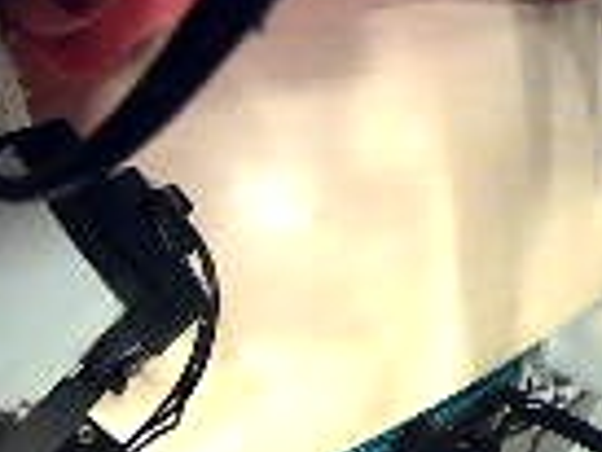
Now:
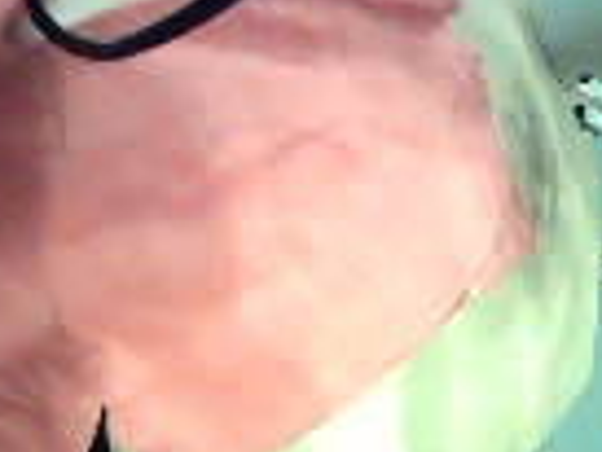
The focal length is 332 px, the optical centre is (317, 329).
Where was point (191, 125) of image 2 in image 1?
out of view
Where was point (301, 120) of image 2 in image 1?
out of view
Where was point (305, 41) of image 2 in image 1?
out of view
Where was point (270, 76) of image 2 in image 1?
out of view
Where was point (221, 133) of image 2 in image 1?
out of view
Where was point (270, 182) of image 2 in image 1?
out of view
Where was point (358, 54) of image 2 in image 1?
out of view
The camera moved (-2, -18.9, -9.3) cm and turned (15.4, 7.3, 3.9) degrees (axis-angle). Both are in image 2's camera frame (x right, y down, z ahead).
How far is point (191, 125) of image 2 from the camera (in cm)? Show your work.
In image 1: out of view, so can't triangulate
Depth ≈ 12.4 cm
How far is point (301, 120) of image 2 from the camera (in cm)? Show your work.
In image 1: out of view, so can't triangulate
Depth ≈ 15.2 cm
